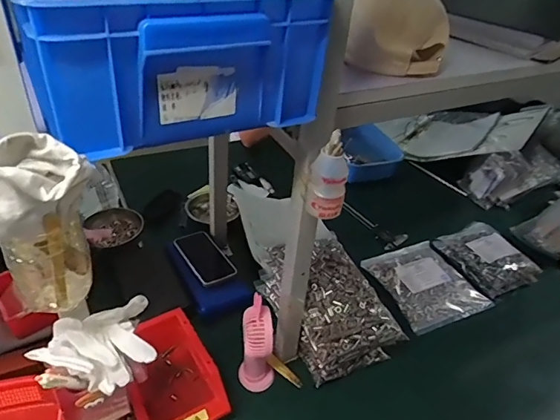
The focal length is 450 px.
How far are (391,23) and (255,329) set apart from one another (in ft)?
1.528

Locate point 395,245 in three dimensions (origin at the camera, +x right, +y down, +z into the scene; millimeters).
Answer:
(267, 82, 1036)

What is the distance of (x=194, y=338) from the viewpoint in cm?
70.4

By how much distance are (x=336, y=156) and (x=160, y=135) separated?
0.197 metres

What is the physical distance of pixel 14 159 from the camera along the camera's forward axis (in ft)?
1.087

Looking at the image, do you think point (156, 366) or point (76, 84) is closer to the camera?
point (76, 84)

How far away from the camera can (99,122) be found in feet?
1.191

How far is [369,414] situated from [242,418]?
0.644ft

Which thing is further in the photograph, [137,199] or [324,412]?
[137,199]

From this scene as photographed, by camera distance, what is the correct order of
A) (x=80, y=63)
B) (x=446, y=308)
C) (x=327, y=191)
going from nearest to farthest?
(x=80, y=63), (x=327, y=191), (x=446, y=308)

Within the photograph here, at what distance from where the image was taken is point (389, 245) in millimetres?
1026

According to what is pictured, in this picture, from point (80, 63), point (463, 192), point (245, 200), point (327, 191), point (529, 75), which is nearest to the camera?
point (80, 63)

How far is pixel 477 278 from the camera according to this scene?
35.86 inches

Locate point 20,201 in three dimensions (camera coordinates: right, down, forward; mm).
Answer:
(-187, -6, 323)

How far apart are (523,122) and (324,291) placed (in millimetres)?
838

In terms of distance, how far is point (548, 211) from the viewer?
1.024 metres

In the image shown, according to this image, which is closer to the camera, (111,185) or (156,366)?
(156,366)

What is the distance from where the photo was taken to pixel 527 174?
111.2 centimetres

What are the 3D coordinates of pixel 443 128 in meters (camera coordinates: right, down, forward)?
(0.517, -0.259, 1.413)

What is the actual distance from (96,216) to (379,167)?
28.50 inches

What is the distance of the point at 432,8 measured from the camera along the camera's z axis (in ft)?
1.954

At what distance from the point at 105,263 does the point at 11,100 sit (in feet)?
1.760

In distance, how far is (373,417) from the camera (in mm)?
690
